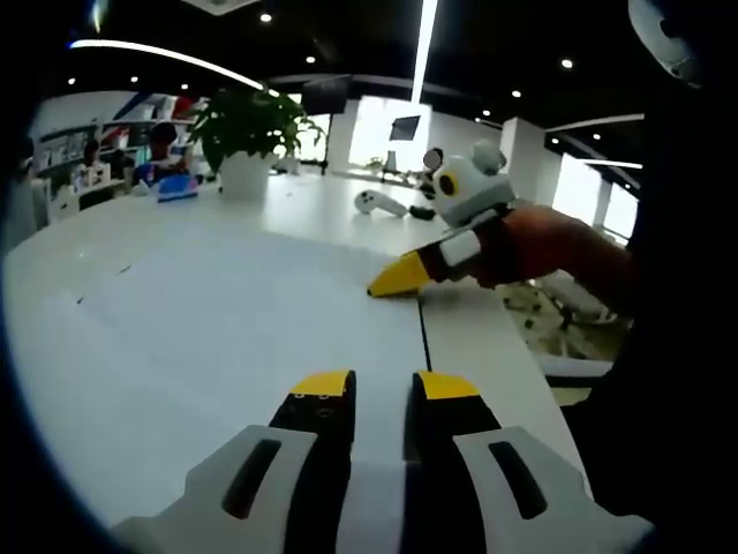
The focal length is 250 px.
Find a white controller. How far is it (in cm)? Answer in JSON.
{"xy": [367, 201], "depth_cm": 56.7}
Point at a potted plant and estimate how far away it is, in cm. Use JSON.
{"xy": [242, 126], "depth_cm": 43.4}
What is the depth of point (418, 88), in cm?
360.2
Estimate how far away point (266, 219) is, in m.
0.399
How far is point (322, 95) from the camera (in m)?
1.614
